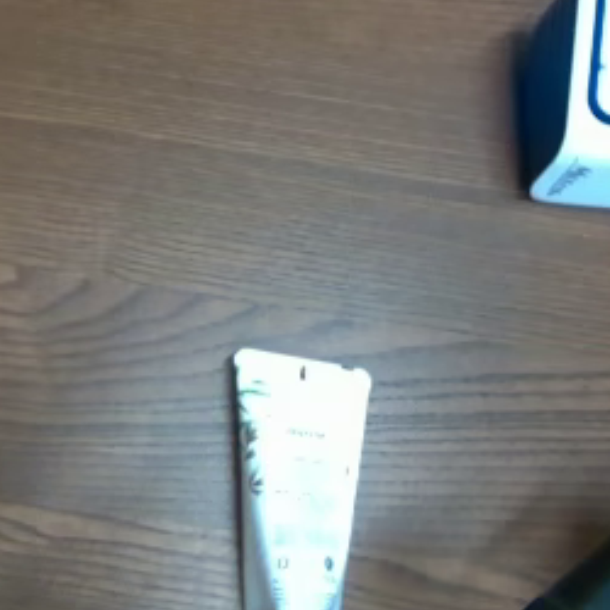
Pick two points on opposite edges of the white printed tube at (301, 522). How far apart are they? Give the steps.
Actual span ≈ 5.4 cm
Opposite edges: (242, 522), (352, 522)
Span in pixels = 352 - 242 = 110 px
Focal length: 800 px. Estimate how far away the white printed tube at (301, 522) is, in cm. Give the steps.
Distance = focal length × actual span / span in pixels = 800 × 5.4 / 110 = 39.3 cm
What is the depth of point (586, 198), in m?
0.469
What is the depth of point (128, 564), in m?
0.396
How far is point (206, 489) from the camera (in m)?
0.411
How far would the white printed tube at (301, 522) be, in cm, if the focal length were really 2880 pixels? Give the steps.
Distance = focal length × actual span / span in pixels = 2880 × 5.4 / 110 = 141.4 cm
